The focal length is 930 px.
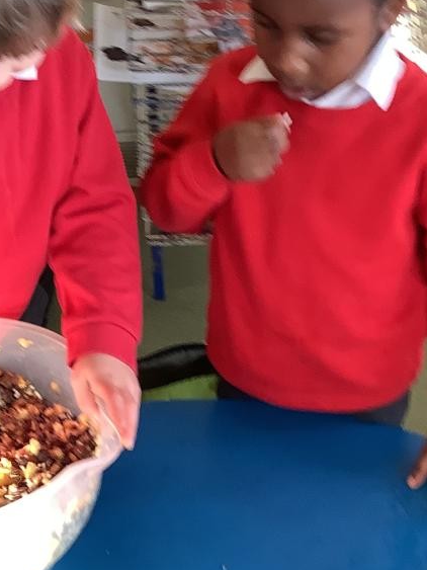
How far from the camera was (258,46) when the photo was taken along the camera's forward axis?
932 millimetres

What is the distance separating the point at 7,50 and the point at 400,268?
1.62 ft

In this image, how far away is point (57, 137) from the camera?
38.3 inches

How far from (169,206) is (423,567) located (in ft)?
1.52

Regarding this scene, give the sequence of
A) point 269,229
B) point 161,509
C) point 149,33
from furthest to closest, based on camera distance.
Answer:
point 149,33
point 269,229
point 161,509

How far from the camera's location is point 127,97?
8.47 ft

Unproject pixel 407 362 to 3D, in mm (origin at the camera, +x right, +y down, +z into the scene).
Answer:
(234, 95, 1126)

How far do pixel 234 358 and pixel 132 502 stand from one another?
296 millimetres

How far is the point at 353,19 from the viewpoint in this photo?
2.86 feet

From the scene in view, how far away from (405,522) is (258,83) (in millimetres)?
485

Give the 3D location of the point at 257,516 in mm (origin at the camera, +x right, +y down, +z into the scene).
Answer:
(42, 220, 879)

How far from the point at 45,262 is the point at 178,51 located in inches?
38.4

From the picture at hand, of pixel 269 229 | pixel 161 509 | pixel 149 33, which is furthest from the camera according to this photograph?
pixel 149 33

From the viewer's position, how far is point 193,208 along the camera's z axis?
40.3 inches

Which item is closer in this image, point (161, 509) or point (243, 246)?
point (161, 509)

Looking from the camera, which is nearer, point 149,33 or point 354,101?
point 354,101

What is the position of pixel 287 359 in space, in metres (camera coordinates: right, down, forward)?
(0.09, 0.09, 1.11)

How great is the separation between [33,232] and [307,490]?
403 mm

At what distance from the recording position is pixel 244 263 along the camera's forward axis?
42.8 inches

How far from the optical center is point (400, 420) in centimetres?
123

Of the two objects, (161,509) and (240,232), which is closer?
(161,509)

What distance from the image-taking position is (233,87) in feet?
3.43

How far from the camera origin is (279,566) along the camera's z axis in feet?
2.73
